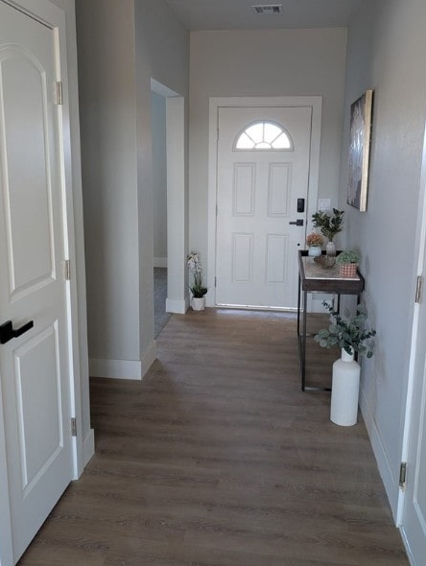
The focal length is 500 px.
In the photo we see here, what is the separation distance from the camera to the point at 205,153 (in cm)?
503

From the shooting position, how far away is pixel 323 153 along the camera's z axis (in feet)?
15.9

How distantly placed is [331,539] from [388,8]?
2683 mm

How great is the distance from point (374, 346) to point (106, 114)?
85.8 inches

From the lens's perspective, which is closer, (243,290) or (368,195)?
(368,195)

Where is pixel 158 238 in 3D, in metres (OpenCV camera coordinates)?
(-0.80, -0.66, 7.34)

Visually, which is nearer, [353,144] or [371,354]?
[371,354]

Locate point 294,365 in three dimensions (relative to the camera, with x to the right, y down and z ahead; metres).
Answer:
(0.62, 0.63, 3.86)

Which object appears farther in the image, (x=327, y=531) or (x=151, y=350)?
(x=151, y=350)

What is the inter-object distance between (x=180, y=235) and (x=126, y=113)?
6.24ft

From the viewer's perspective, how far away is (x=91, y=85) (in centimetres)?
320

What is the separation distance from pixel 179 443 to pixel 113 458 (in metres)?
0.37

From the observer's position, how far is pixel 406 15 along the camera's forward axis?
2.30 meters

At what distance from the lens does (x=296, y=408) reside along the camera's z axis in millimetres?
3218

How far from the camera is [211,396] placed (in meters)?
3.36

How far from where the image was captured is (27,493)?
78.0 inches

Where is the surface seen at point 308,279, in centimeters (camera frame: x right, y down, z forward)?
(62, -2, 328)

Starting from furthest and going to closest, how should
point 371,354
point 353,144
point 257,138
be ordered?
point 257,138
point 353,144
point 371,354

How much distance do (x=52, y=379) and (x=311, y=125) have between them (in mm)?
3660

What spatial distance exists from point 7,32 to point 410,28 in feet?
5.53

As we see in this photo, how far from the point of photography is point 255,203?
505 centimetres

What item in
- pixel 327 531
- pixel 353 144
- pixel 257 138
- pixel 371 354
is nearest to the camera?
pixel 327 531

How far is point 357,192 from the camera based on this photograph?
339 cm
